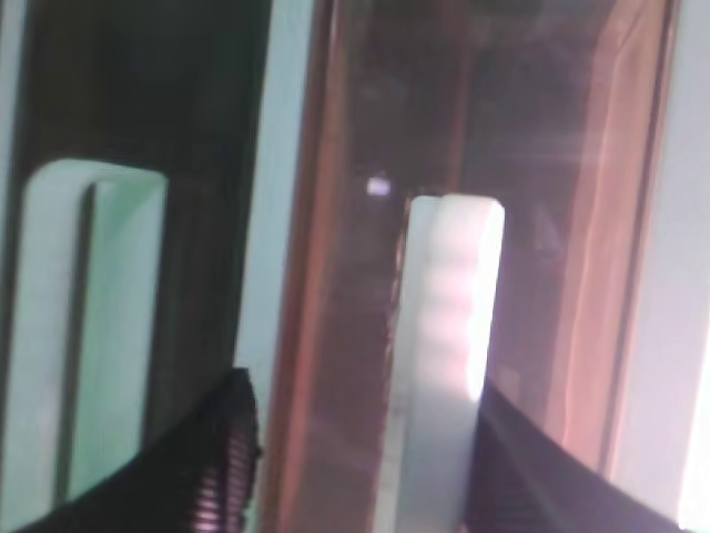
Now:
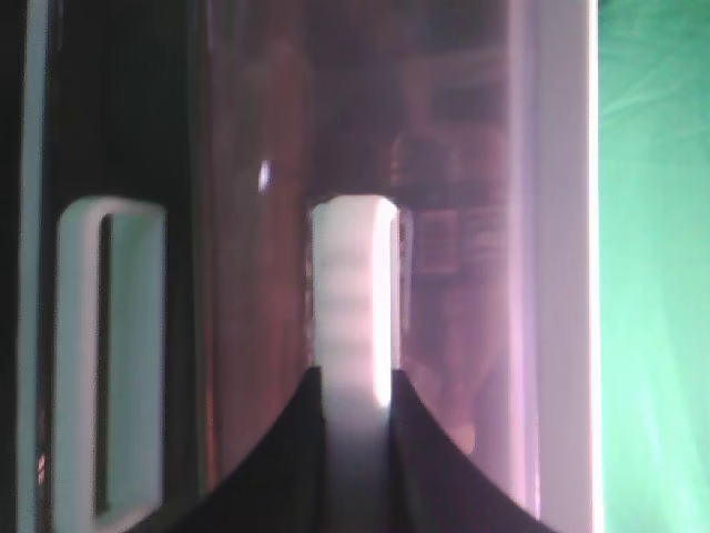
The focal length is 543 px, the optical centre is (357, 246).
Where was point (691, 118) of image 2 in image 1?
out of view
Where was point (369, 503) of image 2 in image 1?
moved
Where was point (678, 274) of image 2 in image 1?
out of view
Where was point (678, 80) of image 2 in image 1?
out of view
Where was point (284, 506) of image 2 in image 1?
on the gripper
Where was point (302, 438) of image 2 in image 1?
on the gripper
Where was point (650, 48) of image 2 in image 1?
out of view
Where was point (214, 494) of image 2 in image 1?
on the gripper
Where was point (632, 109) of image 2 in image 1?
out of view
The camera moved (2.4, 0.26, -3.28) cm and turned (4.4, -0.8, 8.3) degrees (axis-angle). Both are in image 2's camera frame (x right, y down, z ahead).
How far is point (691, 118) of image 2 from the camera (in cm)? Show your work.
Same point in image 1: out of view, so can't triangulate
Depth by eye: about 30.0 cm
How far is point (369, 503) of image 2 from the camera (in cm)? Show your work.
Same point in image 1: it moved, so can't triangulate
Depth by eye: about 9.7 cm
